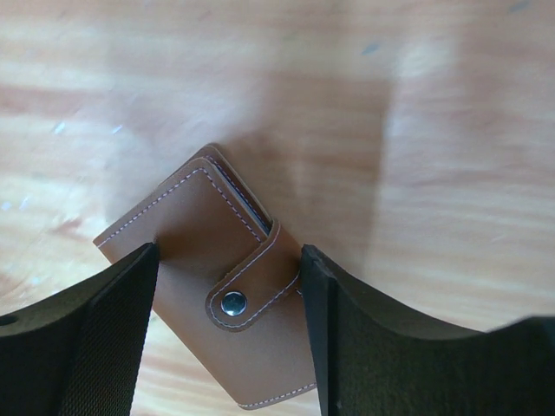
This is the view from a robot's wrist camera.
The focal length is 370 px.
The spot at (214,346) to the spot at (376,187), how far in cm? Answer: 9.3
What's the depth of the spot at (460,37) in this frame in cm? Answer: 13.1
How much distance separates the camera from the spot at (42,119) in cm? Answer: 16.3
From this vantage point, how far off is the spot at (328,367) in cm? Answer: 10.4
Hey, which is nearer the camera, the spot at (85,208) or the spot at (376,187)? Answer: spot at (376,187)
How far into the scene is the spot at (421,119), counting from the camera in cm? Answer: 14.2
What's the distance from my viewpoint to the spot at (214,346) in cm? Answer: 15.4
